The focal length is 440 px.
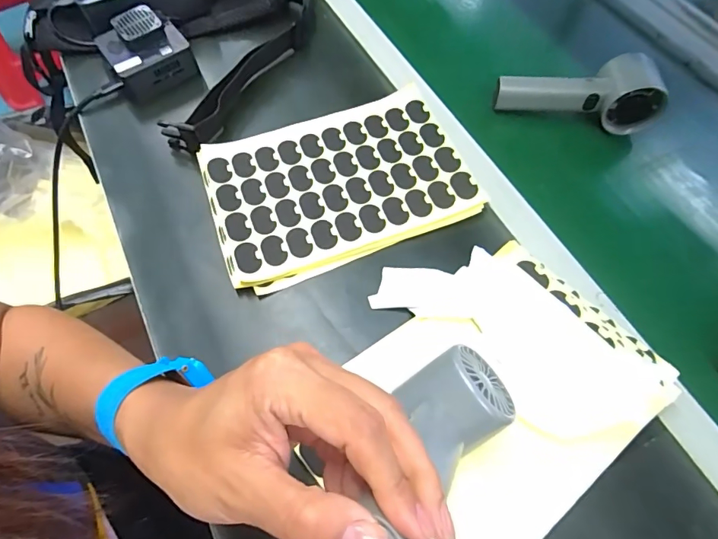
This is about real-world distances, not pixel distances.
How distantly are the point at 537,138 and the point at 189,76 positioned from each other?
0.384 metres

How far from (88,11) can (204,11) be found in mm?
131

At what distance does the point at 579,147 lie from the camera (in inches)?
18.41

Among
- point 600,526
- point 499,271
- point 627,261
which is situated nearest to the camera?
point 600,526

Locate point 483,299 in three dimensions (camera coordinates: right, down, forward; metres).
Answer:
(0.096, 0.023, 0.340)

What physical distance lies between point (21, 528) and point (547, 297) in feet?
1.104

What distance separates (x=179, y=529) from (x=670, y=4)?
0.791 metres

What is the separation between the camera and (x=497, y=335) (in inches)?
13.00

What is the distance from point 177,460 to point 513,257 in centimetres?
28.3

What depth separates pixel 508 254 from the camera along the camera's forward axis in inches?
14.13

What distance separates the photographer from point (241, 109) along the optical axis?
0.450 m

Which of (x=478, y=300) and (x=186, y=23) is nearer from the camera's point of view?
(x=478, y=300)

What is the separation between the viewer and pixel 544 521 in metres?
0.272

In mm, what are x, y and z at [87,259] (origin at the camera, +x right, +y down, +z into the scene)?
(-463, -18, 751)

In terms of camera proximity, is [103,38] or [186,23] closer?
[103,38]

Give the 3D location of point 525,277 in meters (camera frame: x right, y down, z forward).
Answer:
(0.132, 0.006, 0.349)

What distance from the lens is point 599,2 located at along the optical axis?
0.575m

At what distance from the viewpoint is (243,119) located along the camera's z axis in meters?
0.443

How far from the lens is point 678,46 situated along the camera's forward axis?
1.718 ft

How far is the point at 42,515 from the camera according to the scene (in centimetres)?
18.5

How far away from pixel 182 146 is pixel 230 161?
0.065m

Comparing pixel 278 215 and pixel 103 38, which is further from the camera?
pixel 103 38

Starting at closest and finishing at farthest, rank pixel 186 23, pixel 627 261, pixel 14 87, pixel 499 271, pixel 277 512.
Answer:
pixel 277 512
pixel 499 271
pixel 627 261
pixel 186 23
pixel 14 87
